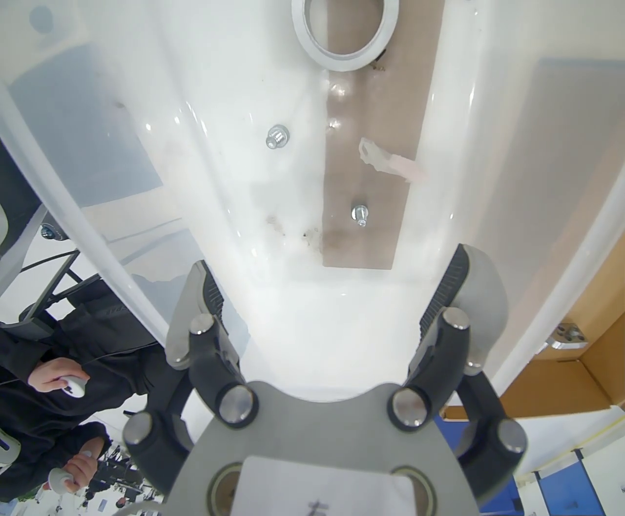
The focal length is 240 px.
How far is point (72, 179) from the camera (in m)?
0.079
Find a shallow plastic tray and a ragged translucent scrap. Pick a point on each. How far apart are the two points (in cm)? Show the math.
Shallow plastic tray: at (233, 145), depth ≈ 15.4 cm
Ragged translucent scrap: at (391, 166), depth ≈ 15.8 cm
Difference in the image plane ≈ 10.7 cm
Depth difference = 15.8 - 15.4 = 0.4 cm
Total distance = √(difference in the image plane² + depth difference²) = √(10.7² + 0.4²) = 10.7 cm
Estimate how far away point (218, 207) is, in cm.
18.2
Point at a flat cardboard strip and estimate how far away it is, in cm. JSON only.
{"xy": [370, 96], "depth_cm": 13.5}
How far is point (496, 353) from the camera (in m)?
0.132
